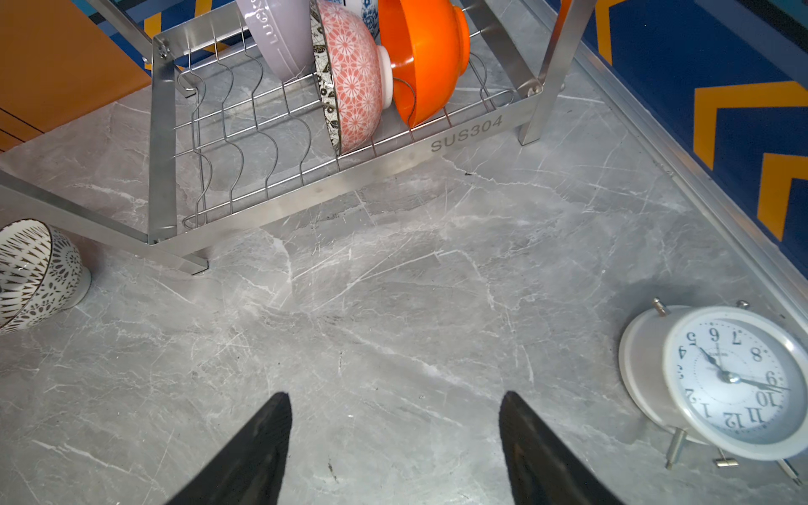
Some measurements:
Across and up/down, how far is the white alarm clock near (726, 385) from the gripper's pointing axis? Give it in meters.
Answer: 0.21 right and 0.06 down
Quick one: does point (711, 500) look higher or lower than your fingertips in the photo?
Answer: lower
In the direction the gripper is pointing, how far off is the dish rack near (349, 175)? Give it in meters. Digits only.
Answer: 0.18
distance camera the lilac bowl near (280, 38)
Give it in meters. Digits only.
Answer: 0.28
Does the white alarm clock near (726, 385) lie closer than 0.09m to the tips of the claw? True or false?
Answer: false
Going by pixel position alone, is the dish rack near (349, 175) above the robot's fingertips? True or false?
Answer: true
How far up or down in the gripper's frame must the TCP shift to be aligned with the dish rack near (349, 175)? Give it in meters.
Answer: 0.03 up
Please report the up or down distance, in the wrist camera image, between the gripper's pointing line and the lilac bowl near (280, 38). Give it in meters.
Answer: 0.13 up
